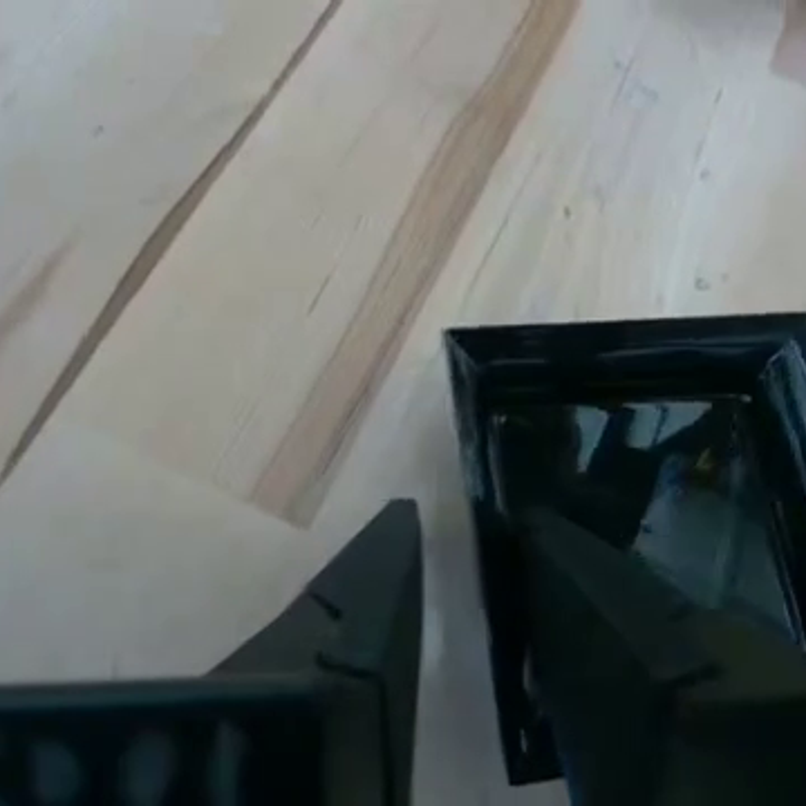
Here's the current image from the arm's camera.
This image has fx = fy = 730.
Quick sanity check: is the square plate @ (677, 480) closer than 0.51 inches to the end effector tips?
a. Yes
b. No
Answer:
b.
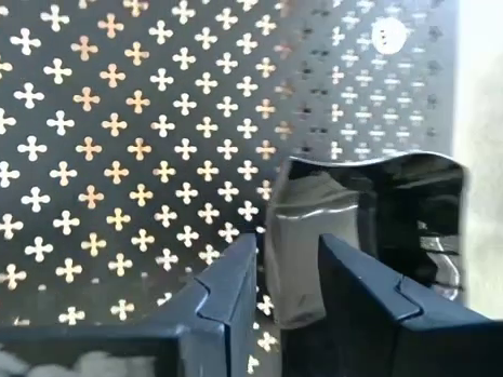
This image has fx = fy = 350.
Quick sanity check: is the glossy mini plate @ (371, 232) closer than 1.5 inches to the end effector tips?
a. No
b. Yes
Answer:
a.
